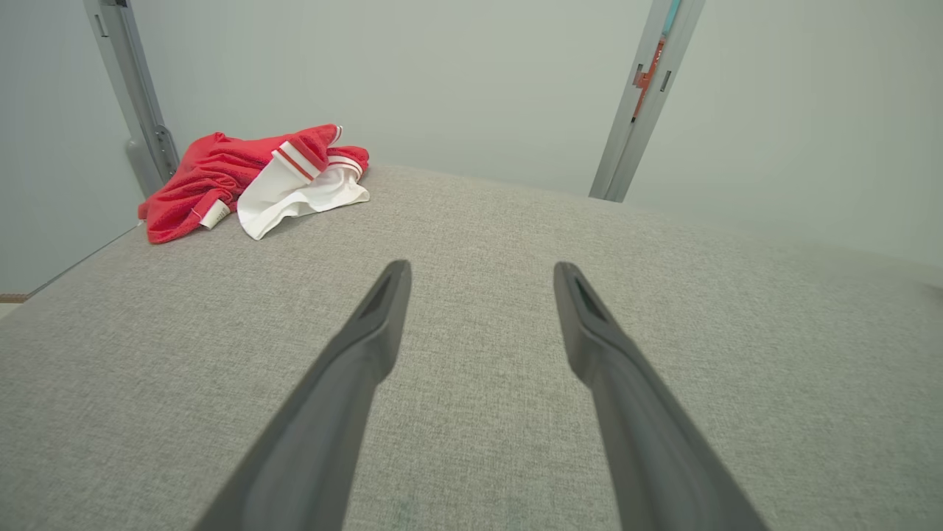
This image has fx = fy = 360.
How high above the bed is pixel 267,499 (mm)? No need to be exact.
Its height is 126 mm.
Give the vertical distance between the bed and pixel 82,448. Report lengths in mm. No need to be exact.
It's 0 mm up.
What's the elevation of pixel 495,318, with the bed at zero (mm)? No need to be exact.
Its height is 0 mm.
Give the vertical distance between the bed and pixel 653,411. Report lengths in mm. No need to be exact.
Its height is 134 mm.
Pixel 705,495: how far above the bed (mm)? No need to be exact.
Its height is 137 mm.
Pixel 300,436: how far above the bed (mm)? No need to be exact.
It's 125 mm up.
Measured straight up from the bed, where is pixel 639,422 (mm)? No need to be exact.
It's 133 mm up.
